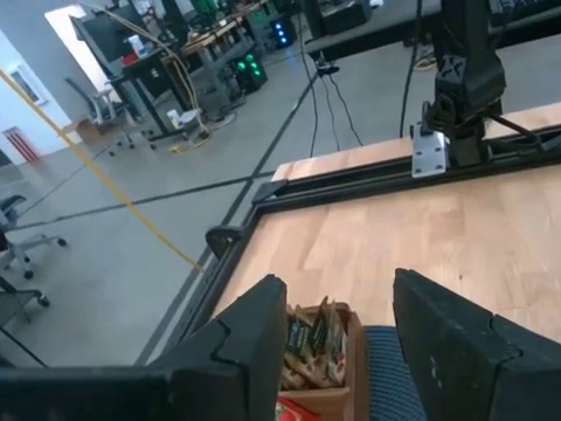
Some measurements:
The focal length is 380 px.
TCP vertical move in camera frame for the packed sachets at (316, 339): down
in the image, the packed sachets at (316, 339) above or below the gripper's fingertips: below
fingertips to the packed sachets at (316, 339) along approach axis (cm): 19.0
